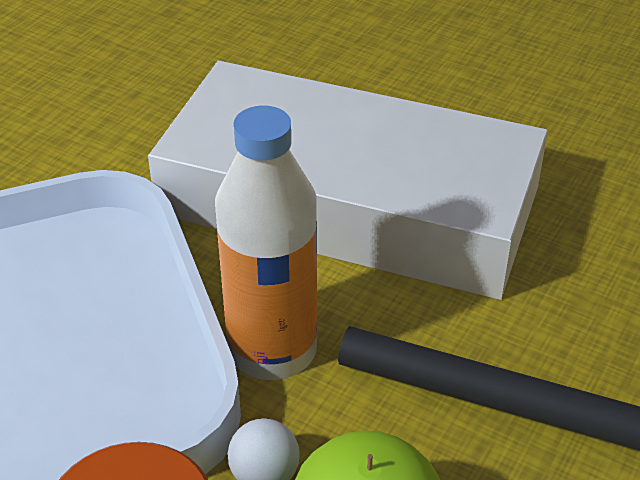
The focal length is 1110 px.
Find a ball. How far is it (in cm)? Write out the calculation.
Pixel: (263, 451)
Opposite edges: (228, 449), (298, 449)
Span in pixels = 298 − 228 = 70 px
True span ≈ 3.8 cm
Distance from the camera = focal length × true span / span in pixels = 1110 × 3.8 / 70 = 60.3 cm
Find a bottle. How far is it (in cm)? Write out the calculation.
Pixel: (268, 249)
Opposite edges: (218, 242), (316, 242)
Span in pixels = 316 − 218 = 98 px
True span ≈ 5.5 cm
Distance from the camera = focal length × true span / span in pixels = 1110 × 5.5 / 98 = 62.3 cm
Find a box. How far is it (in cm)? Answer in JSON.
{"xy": [370, 174], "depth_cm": 73.4}
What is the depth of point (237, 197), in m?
0.591
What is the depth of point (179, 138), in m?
0.762
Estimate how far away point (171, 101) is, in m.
0.883
